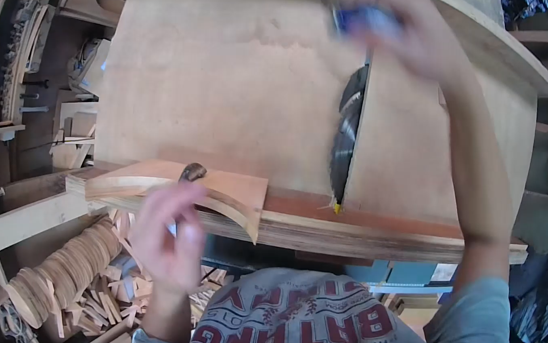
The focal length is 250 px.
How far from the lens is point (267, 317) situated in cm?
33.2

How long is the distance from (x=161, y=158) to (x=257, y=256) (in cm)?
30.6

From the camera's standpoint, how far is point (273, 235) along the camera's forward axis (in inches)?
15.95

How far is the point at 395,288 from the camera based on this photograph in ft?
1.91

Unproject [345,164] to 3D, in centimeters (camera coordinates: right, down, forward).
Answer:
(14.7, -1.6, 49.8)

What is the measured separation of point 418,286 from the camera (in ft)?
1.91

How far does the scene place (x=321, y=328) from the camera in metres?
0.27

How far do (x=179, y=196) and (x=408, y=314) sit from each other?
108.4cm

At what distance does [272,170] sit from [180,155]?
195 mm

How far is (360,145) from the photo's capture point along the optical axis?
481 mm

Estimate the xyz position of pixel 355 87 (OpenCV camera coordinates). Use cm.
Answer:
(16.2, -16.9, 45.8)

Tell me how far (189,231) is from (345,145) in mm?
369

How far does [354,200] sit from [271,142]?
0.21 metres

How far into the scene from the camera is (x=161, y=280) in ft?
0.67

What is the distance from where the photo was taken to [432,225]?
0.46m

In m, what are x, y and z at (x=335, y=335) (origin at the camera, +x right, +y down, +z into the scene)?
(0.075, 0.202, 0.251)

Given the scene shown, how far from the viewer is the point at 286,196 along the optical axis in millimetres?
480
